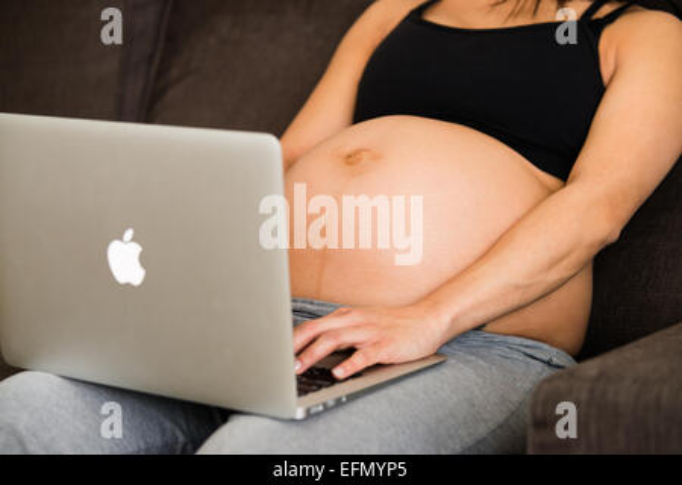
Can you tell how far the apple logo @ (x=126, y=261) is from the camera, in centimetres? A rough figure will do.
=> Around 111 centimetres
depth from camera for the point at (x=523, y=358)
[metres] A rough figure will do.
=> Around 1.30 metres
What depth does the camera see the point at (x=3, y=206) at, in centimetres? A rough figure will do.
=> Around 117 centimetres
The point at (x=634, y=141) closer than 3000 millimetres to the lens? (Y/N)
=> Y
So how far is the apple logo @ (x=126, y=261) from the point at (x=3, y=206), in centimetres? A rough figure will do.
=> Around 15 centimetres
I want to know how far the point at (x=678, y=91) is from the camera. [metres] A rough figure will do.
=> Around 1.38 metres
